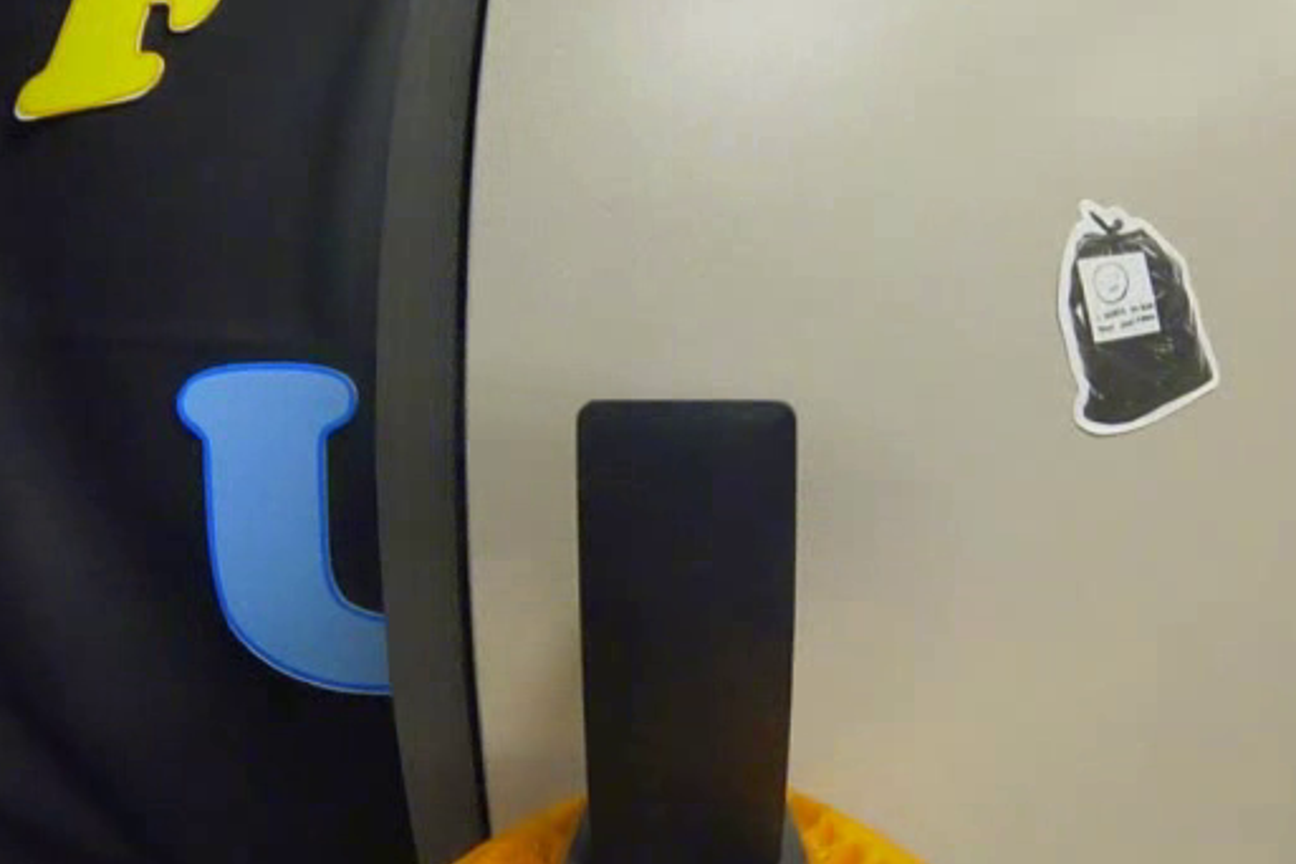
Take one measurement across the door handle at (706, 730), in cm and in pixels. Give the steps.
True span ≈ 2.9 cm
Edge pixels: (584, 730), (789, 730)
Span in the image = 789 − 584 = 205 px
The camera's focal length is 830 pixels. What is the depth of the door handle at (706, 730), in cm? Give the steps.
Distance = focal length × true span / span in the image = 830 × 2.9 / 205 = 11.7 cm
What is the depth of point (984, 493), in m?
0.154
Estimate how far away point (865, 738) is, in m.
0.154
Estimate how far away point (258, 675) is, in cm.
58.7
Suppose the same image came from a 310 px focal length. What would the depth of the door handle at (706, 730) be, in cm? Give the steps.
Distance = focal length × true span / span in the image = 310 × 2.9 / 205 = 4.4 cm
